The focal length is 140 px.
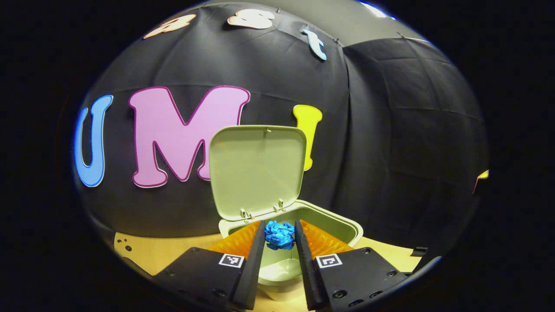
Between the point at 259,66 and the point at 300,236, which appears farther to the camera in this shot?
the point at 259,66

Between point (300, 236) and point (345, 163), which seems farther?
point (345, 163)

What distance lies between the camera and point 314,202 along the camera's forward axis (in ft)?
2.273

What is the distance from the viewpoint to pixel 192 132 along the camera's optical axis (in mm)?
302

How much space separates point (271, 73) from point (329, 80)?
13.34 inches

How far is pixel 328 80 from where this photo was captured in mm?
545

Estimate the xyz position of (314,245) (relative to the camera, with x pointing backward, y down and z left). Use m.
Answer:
(-0.086, 0.074, -0.027)

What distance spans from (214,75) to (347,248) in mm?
472

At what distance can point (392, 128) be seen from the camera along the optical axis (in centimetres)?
51.8

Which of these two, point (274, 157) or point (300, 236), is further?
point (274, 157)

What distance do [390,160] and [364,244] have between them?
18.70 inches

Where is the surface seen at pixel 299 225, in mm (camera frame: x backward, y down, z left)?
(-126, 75, -22)

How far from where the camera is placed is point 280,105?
0.434 m

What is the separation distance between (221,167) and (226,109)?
230 mm

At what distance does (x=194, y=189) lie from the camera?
0.338m

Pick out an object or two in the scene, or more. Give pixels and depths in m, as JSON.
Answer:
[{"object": "bin lid", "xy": [258, 171], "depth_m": 0.244}, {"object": "blue crumpled paper", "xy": [279, 235], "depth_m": 0.117}, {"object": "pale green desktop garbage bin", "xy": [347, 223], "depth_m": 0.200}]

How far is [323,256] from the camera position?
63mm

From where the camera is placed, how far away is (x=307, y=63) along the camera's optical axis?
18.09 inches
